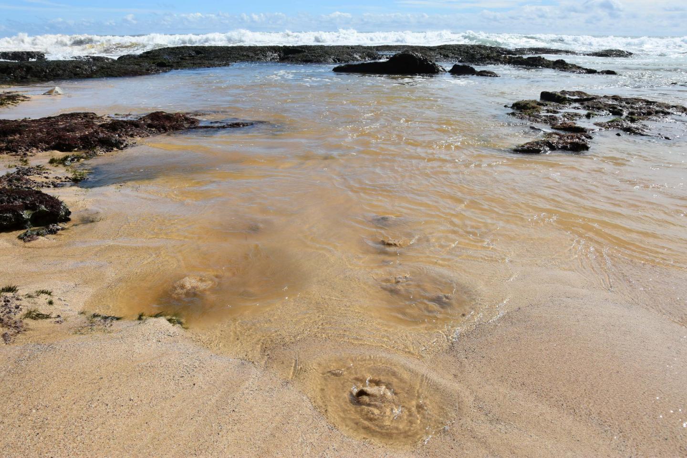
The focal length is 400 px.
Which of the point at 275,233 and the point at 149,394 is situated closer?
the point at 149,394

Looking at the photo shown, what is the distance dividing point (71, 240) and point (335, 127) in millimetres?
7029

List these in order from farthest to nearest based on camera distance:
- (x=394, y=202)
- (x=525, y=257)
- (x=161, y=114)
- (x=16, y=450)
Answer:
1. (x=161, y=114)
2. (x=394, y=202)
3. (x=525, y=257)
4. (x=16, y=450)

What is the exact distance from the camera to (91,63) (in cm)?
2359

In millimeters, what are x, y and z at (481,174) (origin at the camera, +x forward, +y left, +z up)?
(7133, -2432, 965)

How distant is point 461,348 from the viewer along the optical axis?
3225mm

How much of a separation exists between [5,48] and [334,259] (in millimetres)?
42064

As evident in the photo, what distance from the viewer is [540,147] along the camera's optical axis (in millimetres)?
8523

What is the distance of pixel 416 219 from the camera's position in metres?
5.47

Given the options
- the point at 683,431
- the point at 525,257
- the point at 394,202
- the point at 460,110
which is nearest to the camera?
the point at 683,431

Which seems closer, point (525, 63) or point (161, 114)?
point (161, 114)

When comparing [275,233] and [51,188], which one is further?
[51,188]

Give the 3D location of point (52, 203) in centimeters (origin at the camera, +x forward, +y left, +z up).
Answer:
(498, 359, 31)

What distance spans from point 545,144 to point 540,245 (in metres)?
4.72

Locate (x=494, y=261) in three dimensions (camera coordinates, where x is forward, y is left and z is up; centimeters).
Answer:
(446, -166, -36)

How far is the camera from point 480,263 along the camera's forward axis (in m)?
4.44

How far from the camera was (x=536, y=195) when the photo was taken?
623 centimetres

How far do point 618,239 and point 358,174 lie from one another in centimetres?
395

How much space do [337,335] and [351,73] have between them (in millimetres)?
22240

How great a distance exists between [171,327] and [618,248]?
4.91m

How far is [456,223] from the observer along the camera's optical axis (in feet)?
17.6

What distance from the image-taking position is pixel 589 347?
3.23 m

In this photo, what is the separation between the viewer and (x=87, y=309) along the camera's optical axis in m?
3.44
